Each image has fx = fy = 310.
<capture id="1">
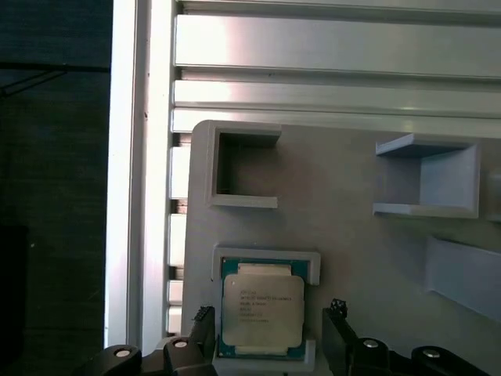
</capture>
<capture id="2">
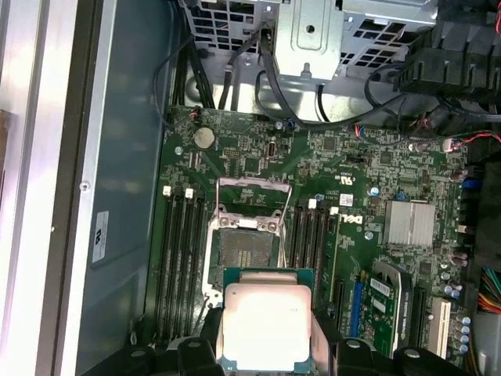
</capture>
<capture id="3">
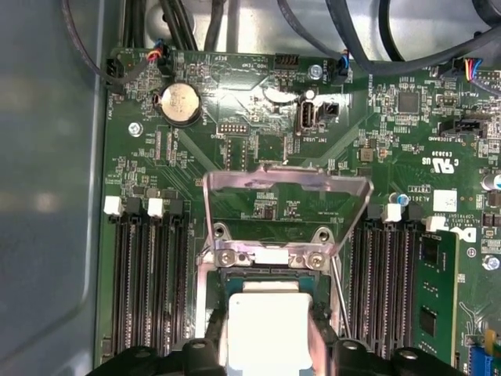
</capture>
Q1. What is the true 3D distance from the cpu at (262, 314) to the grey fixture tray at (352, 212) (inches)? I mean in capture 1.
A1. 3.0 inches

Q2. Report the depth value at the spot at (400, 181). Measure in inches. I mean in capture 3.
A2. 6.6 inches

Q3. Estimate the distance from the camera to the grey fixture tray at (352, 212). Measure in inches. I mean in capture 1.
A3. 7.1 inches

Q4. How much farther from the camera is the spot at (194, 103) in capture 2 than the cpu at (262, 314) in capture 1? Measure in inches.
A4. 6.2 inches

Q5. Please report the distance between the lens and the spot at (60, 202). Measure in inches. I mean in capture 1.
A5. 39.7 inches

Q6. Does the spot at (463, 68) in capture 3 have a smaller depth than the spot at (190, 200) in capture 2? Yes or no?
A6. Yes

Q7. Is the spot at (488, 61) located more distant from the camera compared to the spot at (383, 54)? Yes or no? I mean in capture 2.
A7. No

